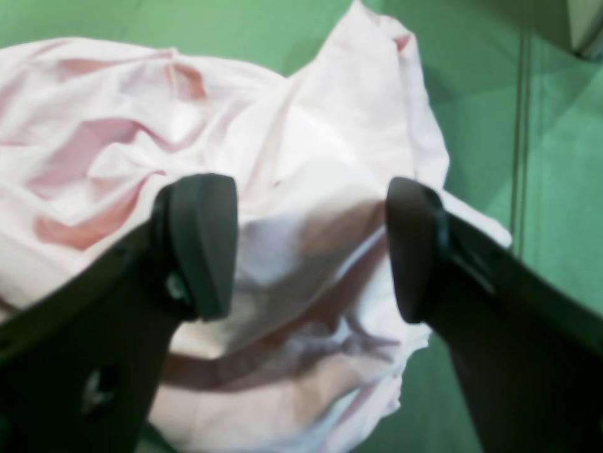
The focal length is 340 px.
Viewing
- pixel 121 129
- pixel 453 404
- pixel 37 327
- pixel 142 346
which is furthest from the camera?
pixel 121 129

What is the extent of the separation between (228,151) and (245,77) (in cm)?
7.0

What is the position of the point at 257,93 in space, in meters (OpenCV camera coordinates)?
(-0.035, -0.108, 0.280)

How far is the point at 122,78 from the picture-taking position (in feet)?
0.879

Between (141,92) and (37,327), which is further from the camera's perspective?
(141,92)

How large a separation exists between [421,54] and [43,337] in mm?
325

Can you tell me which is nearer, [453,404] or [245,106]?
[453,404]

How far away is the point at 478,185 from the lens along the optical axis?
9.48 inches

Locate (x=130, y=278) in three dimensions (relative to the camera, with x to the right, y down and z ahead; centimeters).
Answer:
(-3.7, 1.1, 7.5)

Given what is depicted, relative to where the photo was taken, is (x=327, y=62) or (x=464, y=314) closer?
(x=464, y=314)

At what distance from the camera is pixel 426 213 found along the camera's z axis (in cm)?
8.3

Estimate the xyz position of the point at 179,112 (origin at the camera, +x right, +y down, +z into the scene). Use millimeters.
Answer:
(-99, -93, 283)

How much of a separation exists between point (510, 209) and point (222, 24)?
31.0 centimetres

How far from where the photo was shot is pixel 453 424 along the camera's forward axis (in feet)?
0.615

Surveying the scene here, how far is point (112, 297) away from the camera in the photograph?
70 mm

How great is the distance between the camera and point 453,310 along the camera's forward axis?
7.9 cm

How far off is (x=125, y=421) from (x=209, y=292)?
1.25 inches

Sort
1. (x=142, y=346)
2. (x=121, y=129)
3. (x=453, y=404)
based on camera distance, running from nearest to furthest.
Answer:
(x=142, y=346)
(x=453, y=404)
(x=121, y=129)

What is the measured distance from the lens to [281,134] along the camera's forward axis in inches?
9.65

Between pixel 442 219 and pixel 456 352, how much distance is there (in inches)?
1.22

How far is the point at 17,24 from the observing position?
377mm

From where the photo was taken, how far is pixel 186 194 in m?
0.084

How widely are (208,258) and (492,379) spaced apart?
2.69 inches
